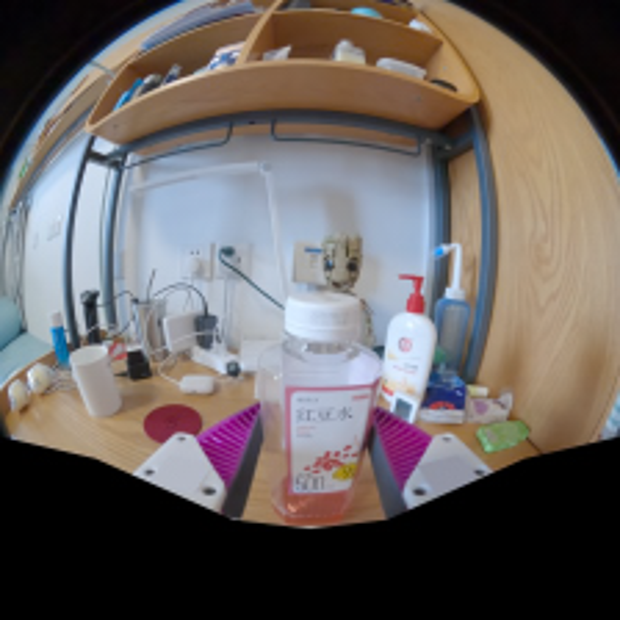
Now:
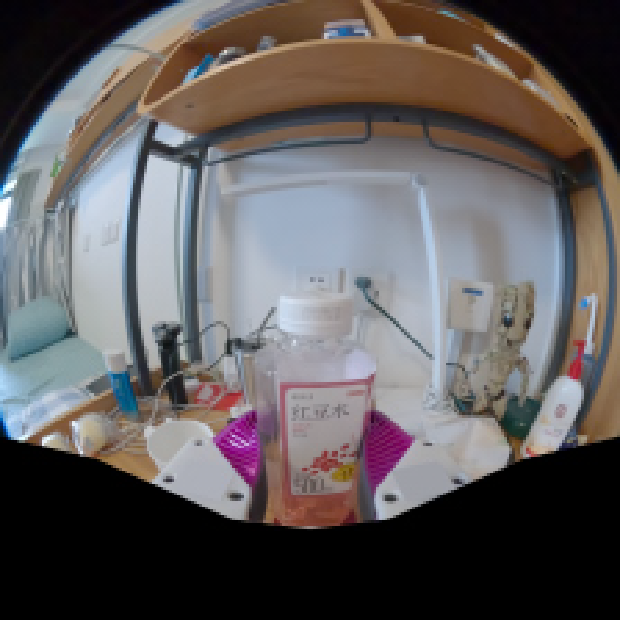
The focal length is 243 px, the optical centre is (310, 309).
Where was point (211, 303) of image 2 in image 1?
[124, 279]
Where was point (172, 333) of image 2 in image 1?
[93, 296]
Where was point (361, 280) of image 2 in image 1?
[224, 249]
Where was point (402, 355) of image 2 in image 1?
[264, 310]
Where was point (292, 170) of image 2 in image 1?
[183, 168]
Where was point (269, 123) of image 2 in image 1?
[166, 135]
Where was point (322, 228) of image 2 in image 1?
[200, 212]
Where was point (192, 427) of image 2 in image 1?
[97, 349]
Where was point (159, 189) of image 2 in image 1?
[92, 188]
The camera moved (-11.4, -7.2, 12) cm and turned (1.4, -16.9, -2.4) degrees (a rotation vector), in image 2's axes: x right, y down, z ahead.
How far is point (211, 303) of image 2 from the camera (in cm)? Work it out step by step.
Same point in image 1: (124, 279)
Lens distortion: too large to triangulate
Depth by eye ~ 51.6 cm
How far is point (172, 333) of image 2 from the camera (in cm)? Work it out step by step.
Same point in image 1: (93, 296)
Lens distortion: too large to triangulate
Depth by eye ~ 34.2 cm
